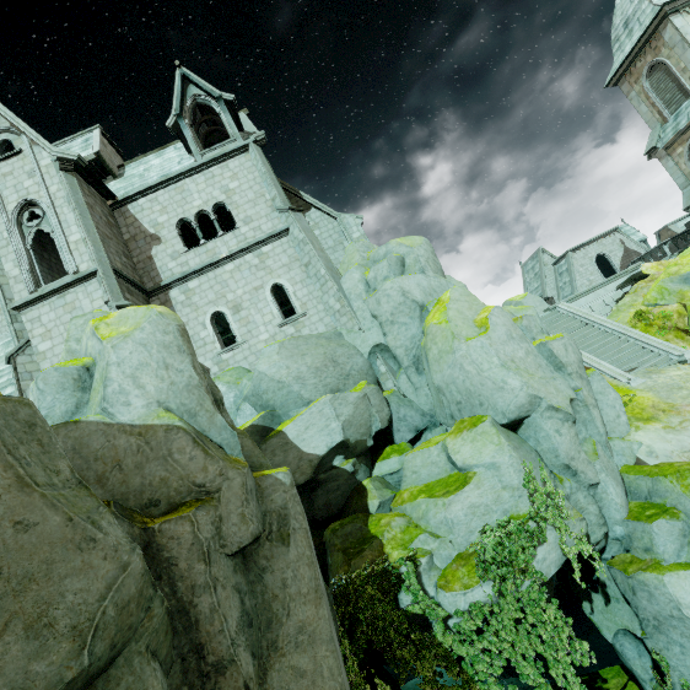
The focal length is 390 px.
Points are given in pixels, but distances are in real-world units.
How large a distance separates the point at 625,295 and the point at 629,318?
2795mm

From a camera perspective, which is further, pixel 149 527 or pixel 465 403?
pixel 465 403

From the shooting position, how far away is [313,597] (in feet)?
22.0

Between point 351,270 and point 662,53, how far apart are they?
26.6m

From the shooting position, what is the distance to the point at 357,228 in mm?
22444

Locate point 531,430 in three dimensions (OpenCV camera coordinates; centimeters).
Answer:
(553, 255, 1154)

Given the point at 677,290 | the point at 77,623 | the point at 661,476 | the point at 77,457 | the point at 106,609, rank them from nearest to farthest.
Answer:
1. the point at 77,623
2. the point at 106,609
3. the point at 77,457
4. the point at 661,476
5. the point at 677,290

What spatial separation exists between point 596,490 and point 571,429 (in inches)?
81.6

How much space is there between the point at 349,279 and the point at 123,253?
10.6m

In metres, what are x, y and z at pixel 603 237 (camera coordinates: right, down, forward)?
(28.54, -11.80, 43.55)

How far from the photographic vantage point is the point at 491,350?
11842 mm

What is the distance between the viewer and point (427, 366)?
1400 cm

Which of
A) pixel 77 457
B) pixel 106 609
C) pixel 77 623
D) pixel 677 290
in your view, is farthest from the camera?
pixel 677 290

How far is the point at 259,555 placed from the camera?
647 centimetres

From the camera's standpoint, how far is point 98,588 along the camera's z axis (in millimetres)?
3538

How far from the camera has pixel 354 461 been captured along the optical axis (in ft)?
43.5

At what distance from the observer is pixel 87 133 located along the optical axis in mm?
25173

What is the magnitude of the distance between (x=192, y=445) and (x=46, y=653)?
3.40 m

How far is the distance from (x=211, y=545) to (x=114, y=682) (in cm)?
190

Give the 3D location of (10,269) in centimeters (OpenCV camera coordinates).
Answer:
(-1347, -302, 1608)

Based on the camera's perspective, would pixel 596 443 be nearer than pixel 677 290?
Yes

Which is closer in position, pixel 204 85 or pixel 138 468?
pixel 138 468

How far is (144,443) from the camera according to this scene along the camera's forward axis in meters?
6.22
